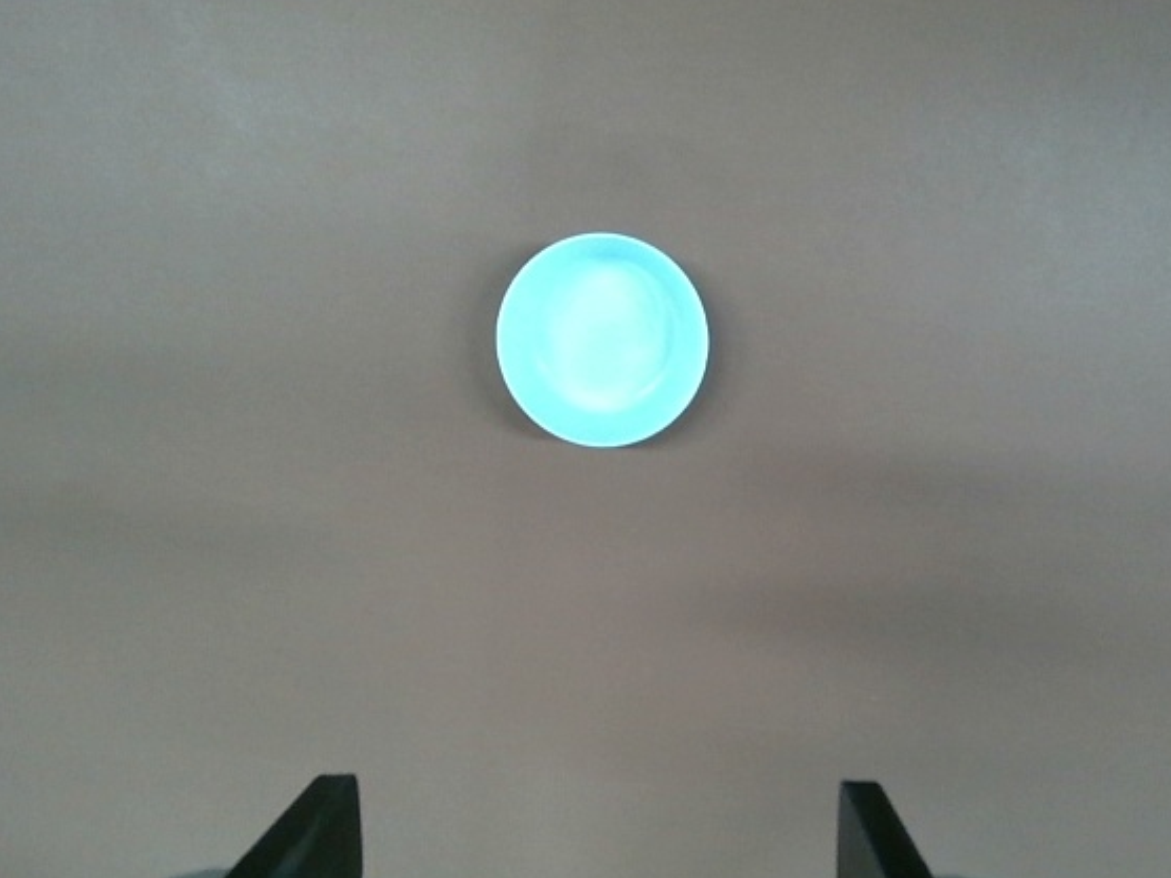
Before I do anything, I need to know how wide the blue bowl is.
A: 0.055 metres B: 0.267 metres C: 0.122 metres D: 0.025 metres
C
